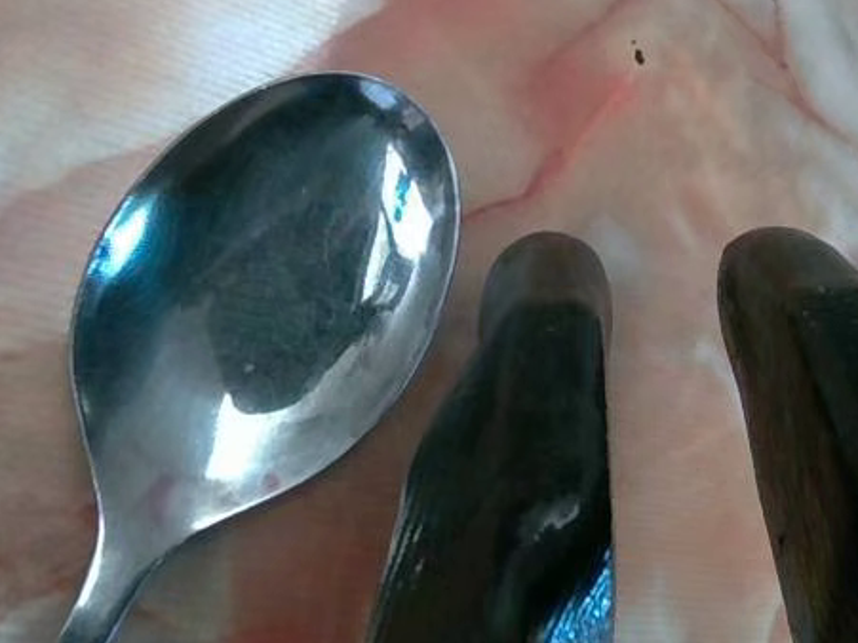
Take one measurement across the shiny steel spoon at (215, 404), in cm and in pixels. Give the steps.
Actual size ≈ 3.6 cm
Edges: (84, 273), (297, 485)
Size in pixels = √((297 - 84)² + (485 - 273)²) = 301 px
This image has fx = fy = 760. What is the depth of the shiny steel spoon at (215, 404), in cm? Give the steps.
Distance from the camera = focal length × actual size / size in pixels = 760 × 3.6 / 301 = 9.1 cm
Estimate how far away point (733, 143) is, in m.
0.162
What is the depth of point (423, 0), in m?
0.129
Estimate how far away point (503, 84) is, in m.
0.134
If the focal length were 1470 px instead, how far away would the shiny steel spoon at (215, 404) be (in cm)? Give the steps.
Distance from the camera = focal length × actual size / size in pixels = 1470 × 3.6 / 301 = 17.6 cm
